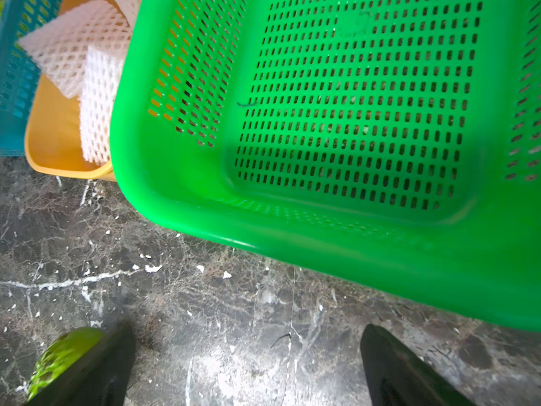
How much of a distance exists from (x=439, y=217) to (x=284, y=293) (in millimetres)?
120

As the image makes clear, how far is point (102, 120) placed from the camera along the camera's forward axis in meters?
0.216

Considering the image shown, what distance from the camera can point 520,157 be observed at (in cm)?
15.2

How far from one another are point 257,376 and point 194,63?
240 millimetres

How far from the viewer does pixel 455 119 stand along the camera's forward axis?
0.183 meters

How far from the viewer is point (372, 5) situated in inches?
8.40

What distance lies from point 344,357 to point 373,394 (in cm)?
9.6

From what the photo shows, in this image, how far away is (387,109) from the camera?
0.637ft

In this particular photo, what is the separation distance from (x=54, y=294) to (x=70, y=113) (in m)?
0.210

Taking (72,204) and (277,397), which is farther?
(72,204)

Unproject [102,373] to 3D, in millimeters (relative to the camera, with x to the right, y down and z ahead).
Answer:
(-54, 51, 69)

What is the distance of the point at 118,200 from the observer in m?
0.261

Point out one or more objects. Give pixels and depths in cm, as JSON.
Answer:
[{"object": "netted fruit", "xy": [63, 355], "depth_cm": 18.1}]

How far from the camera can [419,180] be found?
0.597 feet

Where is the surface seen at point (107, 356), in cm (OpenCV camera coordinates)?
(-5.4, 4.7, 7.2)

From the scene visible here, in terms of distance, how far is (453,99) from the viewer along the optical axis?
0.611ft

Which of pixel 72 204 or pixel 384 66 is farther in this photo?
pixel 72 204

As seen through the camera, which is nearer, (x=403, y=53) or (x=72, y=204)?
(x=403, y=53)
